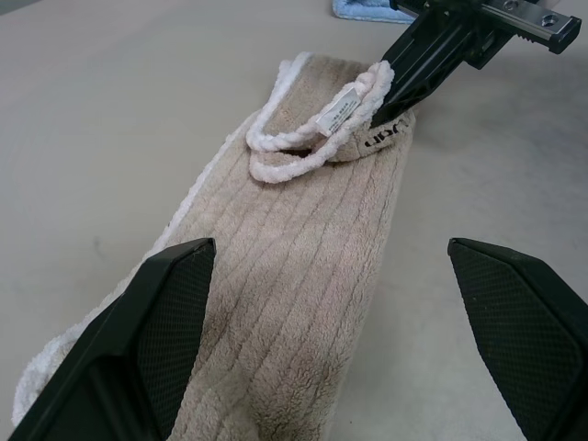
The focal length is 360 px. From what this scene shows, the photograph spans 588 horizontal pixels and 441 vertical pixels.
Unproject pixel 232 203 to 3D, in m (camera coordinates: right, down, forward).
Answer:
(-0.034, -0.011, 0.205)

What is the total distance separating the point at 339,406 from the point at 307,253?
2.76 inches

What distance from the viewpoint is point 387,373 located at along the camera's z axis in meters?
0.156

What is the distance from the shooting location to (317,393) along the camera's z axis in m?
0.137

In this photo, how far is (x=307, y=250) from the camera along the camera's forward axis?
182 millimetres

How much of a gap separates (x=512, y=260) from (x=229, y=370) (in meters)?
0.105

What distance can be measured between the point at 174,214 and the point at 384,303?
12.4 centimetres

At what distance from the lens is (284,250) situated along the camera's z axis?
182 millimetres

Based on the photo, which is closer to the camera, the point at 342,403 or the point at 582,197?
the point at 342,403

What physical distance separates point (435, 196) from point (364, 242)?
6.5cm

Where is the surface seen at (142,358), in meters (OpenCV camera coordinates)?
(-0.025, 0.023, 0.060)

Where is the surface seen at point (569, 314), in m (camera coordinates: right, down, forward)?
(0.048, 0.016, 0.063)

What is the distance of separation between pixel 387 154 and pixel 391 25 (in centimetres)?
22.6

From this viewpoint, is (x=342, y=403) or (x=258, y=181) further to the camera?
(x=258, y=181)

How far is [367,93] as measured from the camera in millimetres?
196

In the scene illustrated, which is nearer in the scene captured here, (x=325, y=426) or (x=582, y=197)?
(x=325, y=426)

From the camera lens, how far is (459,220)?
0.209 meters

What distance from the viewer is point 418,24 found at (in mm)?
203

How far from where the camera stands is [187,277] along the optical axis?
0.273 ft

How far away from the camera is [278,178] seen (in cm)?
20.2

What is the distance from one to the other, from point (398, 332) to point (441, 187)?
10.1cm
